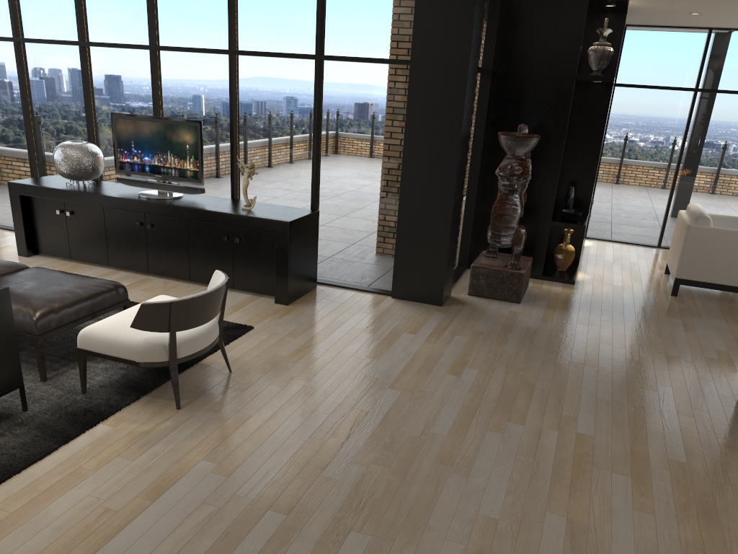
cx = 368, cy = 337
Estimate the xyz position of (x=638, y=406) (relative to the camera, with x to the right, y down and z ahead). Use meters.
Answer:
(1.77, 0.45, 4.18)

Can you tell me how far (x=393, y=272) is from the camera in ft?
19.4

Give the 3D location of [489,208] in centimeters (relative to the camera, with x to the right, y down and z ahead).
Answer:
(129, -139, 680)

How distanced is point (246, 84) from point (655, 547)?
505 cm

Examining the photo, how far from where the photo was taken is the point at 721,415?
4.13 m

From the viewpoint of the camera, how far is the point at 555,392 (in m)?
4.29

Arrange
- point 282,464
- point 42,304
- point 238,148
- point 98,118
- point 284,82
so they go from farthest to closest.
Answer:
1. point 98,118
2. point 238,148
3. point 284,82
4. point 42,304
5. point 282,464

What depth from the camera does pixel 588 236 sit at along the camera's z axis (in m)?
9.06

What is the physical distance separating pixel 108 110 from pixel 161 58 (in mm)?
839

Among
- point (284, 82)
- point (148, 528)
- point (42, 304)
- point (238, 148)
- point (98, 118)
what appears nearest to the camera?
point (148, 528)

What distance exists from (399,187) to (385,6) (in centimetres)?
145

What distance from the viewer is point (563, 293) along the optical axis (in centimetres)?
646

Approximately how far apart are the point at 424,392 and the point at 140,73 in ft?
14.4

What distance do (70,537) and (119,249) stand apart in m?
3.97

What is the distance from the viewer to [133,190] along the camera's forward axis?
242 inches

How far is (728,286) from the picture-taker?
6402 mm

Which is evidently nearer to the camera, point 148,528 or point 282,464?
point 148,528

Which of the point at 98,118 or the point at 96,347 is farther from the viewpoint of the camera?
the point at 98,118

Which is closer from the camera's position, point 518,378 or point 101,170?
point 518,378

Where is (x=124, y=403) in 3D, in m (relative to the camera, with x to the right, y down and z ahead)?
(-1.44, 0.38, 3.74)

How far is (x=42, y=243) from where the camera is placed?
21.0 feet

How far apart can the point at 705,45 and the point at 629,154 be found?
1.49 meters

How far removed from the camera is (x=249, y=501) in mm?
2985
